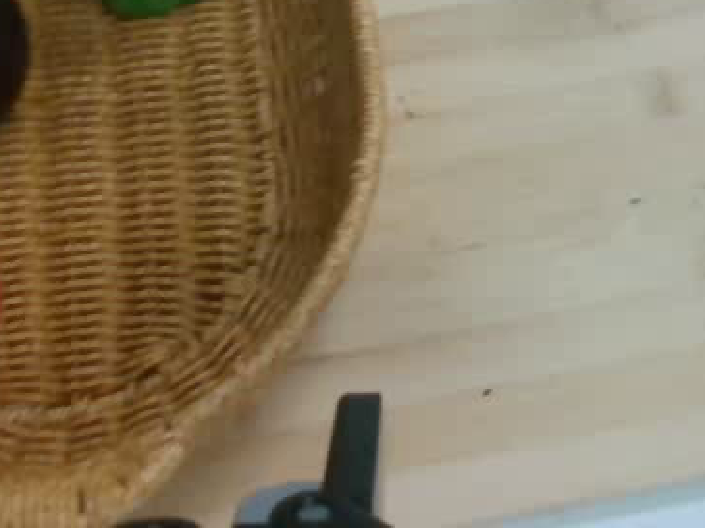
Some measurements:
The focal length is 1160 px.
Prompt: What depth would a depth sensor at the camera report for the point at (x=482, y=380)? Use centimetres. Tell me briefly.
Response: The point at (x=482, y=380) has a depth from the camera of 43cm.

Prompt: What's the depth of the point at (x=29, y=76) in this frame? Use centimetres. Tell me briefly.
Response: Looking through the camera, the point at (x=29, y=76) is about 49cm away.

Prompt: The point at (x=420, y=232) — depth? Use centimetres. Tell me briefly.
Response: Measured from the camera, the point at (x=420, y=232) is 46cm away.

Prompt: Tell me how far into the scene the point at (x=222, y=261) sits, measured from the camera. Use centimetres. Tell me briefly.
Response: From the lens, the point at (x=222, y=261) is about 46cm away.

Prompt: For this image, determine the depth of the point at (x=634, y=320). Use centimetres. Tell me briefly.
Response: The estimated depth of the point at (x=634, y=320) from the camera is 43cm.

Prompt: Distance of the point at (x=78, y=288) from camera < 100cm? Yes or no?
Response: Yes.

